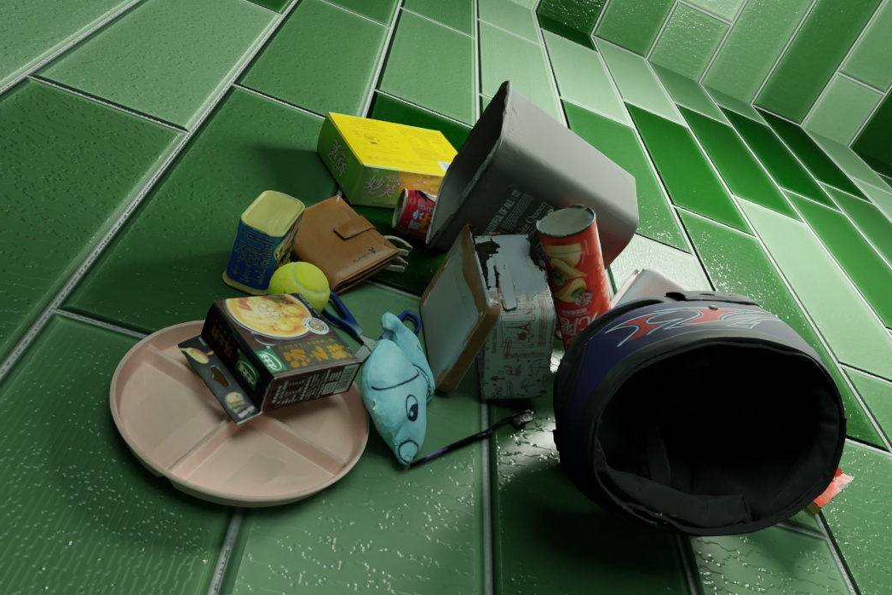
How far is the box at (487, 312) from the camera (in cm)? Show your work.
Edges: (487, 235), (487, 399)
True size across the view ≈ 19.0 cm
Apparent size = 399 - 235 = 164 px
Focal length ≈ 780 px
Depth = focal length × true size / apparent size = 780 × 19.0 / 164 = 90.4 cm
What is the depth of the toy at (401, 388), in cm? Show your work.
Edges: (385, 313), (408, 464)
True size across the view ≈ 15.4 cm
Apparent size = √((408 - 385)² + (464 - 313)²) = 153 px
Depth = focal length × true size / apparent size = 780 × 15.4 / 153 = 78.5 cm
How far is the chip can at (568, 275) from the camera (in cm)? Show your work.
Edges: (561, 209), (587, 326)
True size across the view ≈ 14.5 cm
Apparent size = √((587 - 561)² + (326 - 209)²) = 120 px
Depth = focal length × true size / apparent size = 780 × 14.5 / 120 = 94.2 cm
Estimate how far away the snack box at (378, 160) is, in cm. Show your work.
Edges: (319, 133), (454, 156)
True size across the view ≈ 21.2 cm
Apparent size = √((454 - 319)² + (156 - 133)²) = 137 px
Depth = focal length × true size / apparent size = 780 × 21.2 / 137 = 120.7 cm
